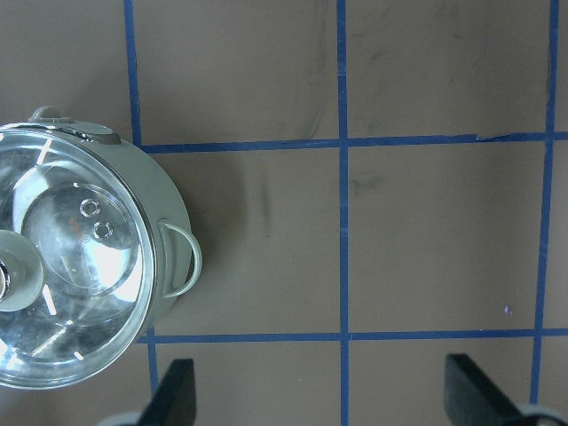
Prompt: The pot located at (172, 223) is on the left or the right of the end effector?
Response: Confirmed: left.

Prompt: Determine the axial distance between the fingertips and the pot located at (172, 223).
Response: Still 9.0 inches.

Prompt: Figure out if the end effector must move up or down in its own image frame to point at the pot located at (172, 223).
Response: That's a move up.

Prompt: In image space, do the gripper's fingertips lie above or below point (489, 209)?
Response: The gripper's fingertips appear below point (489, 209) in the frame.

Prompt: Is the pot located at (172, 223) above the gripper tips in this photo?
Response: Yes.

